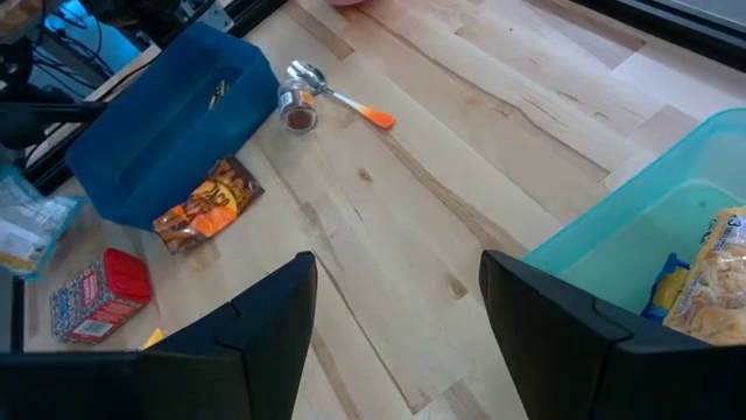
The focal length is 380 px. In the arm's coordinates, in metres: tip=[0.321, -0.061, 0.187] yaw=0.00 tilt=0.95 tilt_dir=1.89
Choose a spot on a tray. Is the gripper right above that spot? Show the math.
Tray: pixel (631, 222)
Spot straight below the gripper: (500, 362)
Offset right in the image: about 0.106 m
Offset up in the image: about 0.089 m
Image right, in the arm's axes = (cos(yaw), sin(yaw)) = (cos(0.00), sin(0.00)) = (1.000, 0.000)
Image up, in the arm's axes = (-sin(yaw), cos(yaw)) = (0.000, 1.000)
Move = offset right * image right + offset up * image up = 0.106 * (1.000, 0.000) + 0.089 * (0.000, 1.000) = (0.106, 0.089) m
Goal = tip + move = (0.321, -0.061) + (0.106, 0.089) = (0.427, 0.028) m
Length of the move = sqrt(0.106^2 + 0.089^2) = 0.138 m
Lined up (within 0.02 m)? 0.138 >= 0.02, so no
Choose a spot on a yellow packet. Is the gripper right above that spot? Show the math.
Yellow packet: pixel (712, 280)
Spot straight below the gripper: (500, 362)
Offset right in the image: about 0.114 m
Offset up in the image: about 0.024 m
Image right, in the arm's axes = (cos(yaw), sin(yaw)) = (cos(0.00), sin(0.00)) = (1.000, 0.000)
Image up, in the arm's axes = (-sin(yaw), cos(yaw)) = (0.000, 1.000)
Move = offset right * image right + offset up * image up = 0.114 * (1.000, 0.000) + 0.024 * (0.000, 1.000) = (0.114, 0.024) m
Goal = tip + move = (0.321, -0.061) + (0.114, 0.024) = (0.435, -0.037) m
Length of the move = sqrt(0.114^2 + 0.024^2) = 0.116 m
Lined up (within 0.02 m)? 0.116 >= 0.02, so no
